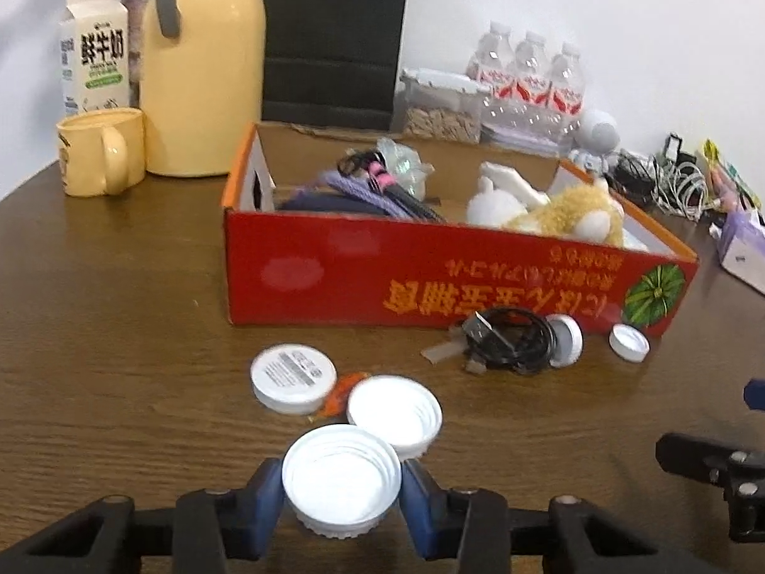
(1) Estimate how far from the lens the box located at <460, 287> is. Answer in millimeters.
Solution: 260 millimeters or so.
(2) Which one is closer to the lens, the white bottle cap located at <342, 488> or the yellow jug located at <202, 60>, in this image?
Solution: The closer one is the white bottle cap.
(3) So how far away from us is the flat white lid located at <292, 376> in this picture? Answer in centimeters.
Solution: The flat white lid located at <292, 376> sits about 22.2 centimeters away.
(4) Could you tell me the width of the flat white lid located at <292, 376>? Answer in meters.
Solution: Around 0.041 meters across.
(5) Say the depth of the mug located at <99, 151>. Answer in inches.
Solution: Roughly 15.0 inches.
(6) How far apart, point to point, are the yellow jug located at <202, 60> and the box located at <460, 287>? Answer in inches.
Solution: Best guess: 13.8 inches.
